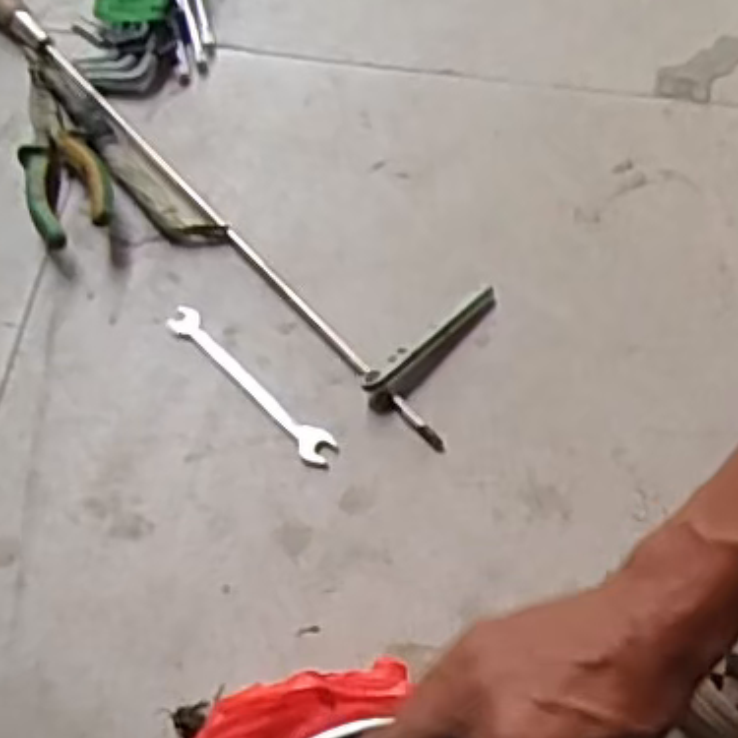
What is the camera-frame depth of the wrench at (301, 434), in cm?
66.4
